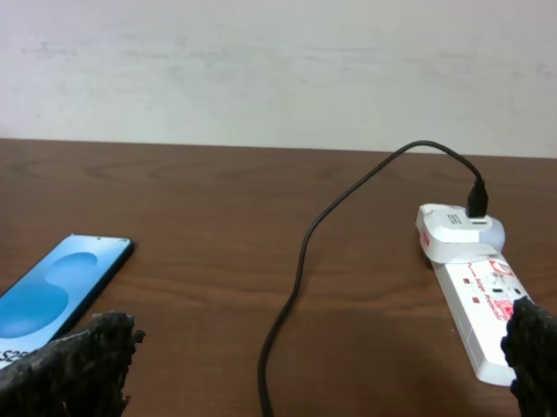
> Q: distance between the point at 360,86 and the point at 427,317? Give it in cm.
37.1 centimeters
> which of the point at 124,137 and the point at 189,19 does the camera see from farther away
the point at 124,137
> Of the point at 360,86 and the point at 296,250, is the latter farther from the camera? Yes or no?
no
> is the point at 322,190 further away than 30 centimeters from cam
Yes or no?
yes
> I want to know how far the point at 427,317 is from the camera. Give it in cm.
30.7 centimeters
